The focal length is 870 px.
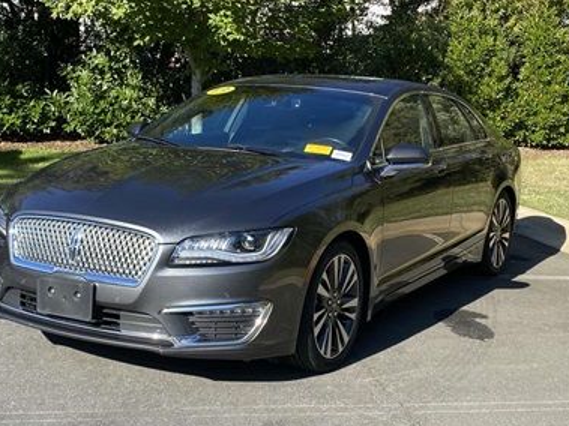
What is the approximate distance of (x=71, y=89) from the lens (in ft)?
45.5

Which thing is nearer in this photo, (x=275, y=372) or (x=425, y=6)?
(x=275, y=372)

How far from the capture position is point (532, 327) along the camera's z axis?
575 cm

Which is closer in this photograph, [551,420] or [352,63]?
[551,420]

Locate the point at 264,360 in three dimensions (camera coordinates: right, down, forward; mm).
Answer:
(-108, 814, 4800)

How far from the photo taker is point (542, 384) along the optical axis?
4.71 meters

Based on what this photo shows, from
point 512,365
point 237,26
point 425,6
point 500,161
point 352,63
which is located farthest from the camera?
point 425,6

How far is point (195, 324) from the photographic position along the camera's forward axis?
4114 millimetres

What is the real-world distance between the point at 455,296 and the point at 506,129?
8948 mm

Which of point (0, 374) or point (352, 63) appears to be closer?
point (0, 374)

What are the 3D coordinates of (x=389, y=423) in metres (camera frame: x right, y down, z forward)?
(0.49, 0.99, 4.09)

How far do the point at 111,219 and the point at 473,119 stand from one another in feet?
12.6

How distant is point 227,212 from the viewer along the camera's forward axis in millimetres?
4203

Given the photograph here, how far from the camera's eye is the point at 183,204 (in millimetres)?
4244

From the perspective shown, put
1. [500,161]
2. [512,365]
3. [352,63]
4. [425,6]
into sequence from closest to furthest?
1. [512,365]
2. [500,161]
3. [352,63]
4. [425,6]

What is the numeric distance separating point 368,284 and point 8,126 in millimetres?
10100

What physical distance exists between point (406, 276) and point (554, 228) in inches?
155

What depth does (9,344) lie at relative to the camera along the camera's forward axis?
4.87m

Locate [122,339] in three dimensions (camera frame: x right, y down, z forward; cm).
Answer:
(-77, 60, 415)

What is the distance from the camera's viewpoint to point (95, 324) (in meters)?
4.19

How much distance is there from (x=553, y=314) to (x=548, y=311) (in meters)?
0.08

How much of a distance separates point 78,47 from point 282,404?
1127 cm

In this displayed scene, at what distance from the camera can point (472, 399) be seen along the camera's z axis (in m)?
4.45
